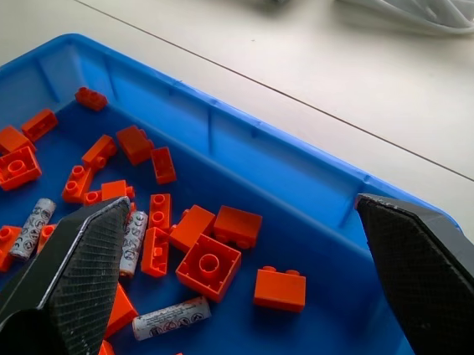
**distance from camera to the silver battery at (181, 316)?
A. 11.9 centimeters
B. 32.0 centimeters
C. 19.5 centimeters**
C

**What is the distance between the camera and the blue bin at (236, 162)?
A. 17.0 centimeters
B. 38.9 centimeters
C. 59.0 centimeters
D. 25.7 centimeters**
D

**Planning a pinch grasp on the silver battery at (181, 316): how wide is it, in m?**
0.013 meters

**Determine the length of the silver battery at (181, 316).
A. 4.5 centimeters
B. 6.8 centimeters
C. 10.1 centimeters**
A

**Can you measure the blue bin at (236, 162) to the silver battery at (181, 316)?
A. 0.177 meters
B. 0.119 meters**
B

